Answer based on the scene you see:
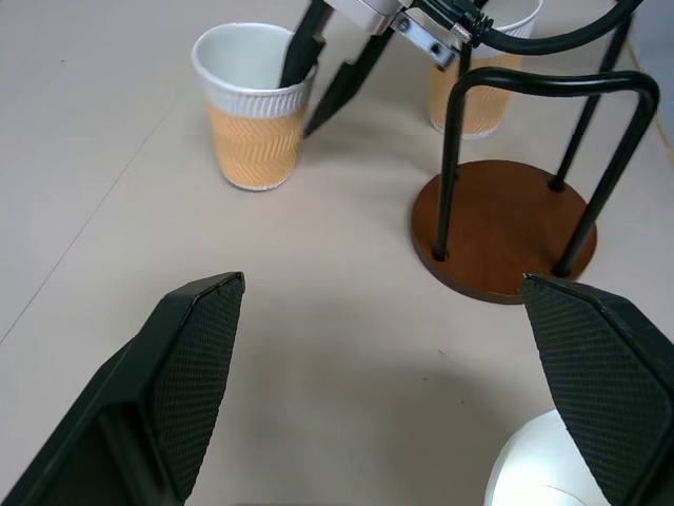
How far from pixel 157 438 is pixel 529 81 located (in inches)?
5.96

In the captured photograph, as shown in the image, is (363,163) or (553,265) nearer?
(553,265)

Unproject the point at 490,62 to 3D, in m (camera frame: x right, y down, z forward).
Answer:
(0.094, -0.119, 0.254)

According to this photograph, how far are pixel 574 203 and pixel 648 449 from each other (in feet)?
0.76

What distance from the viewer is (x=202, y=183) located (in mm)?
316

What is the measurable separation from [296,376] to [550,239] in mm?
168

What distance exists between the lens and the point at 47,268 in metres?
0.29

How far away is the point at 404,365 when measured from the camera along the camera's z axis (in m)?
0.22

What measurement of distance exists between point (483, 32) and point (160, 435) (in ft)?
0.63

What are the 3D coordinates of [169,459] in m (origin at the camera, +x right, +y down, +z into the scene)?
(-0.027, 0.032, 0.065)

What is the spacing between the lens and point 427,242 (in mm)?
256

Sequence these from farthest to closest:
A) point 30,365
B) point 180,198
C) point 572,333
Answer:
1. point 180,198
2. point 30,365
3. point 572,333

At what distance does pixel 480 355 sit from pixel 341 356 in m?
0.07

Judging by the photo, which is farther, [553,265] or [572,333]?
[553,265]

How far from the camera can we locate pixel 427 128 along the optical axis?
323 mm

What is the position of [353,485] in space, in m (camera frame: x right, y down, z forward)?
(0.007, 0.108, 0.192)

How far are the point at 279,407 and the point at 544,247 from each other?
0.577ft

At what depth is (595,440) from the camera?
0.246 feet

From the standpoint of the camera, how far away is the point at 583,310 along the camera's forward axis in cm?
7.8

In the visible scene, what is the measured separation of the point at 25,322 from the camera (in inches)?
10.44

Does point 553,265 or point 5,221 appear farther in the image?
point 5,221

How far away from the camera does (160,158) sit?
0.34m

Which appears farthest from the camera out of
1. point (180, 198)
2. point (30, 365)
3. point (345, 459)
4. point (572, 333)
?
point (180, 198)
